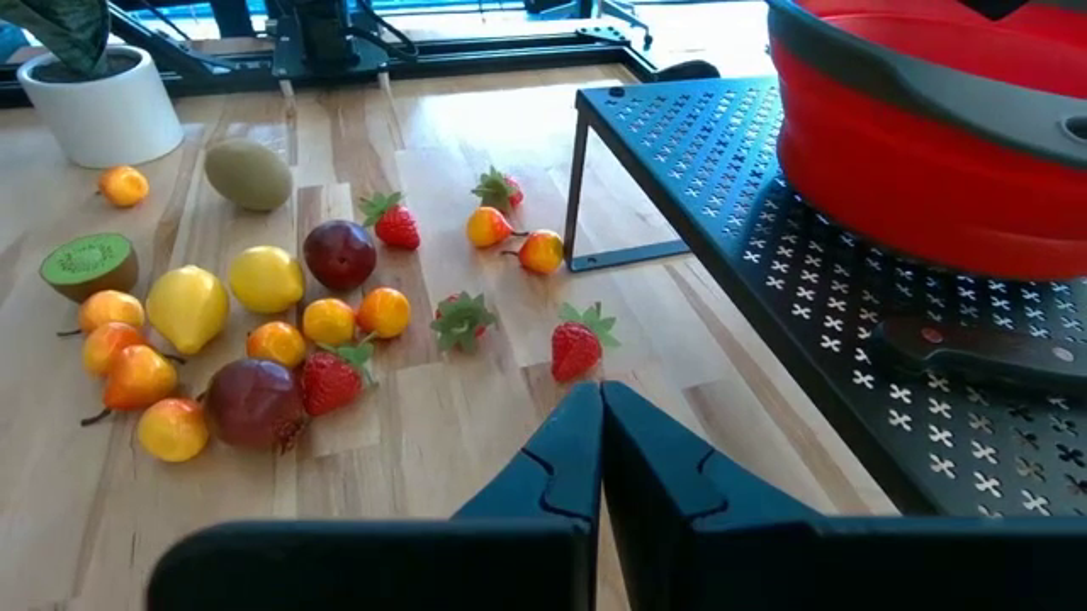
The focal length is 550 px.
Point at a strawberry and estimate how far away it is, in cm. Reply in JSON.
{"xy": [391, 219], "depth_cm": 41.3}
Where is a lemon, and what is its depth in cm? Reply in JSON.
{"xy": [265, 270], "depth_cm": 34.7}
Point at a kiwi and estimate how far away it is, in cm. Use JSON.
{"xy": [92, 263], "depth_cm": 34.7}
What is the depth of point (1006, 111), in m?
0.135
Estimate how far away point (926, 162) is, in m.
0.176
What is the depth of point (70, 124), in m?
0.458
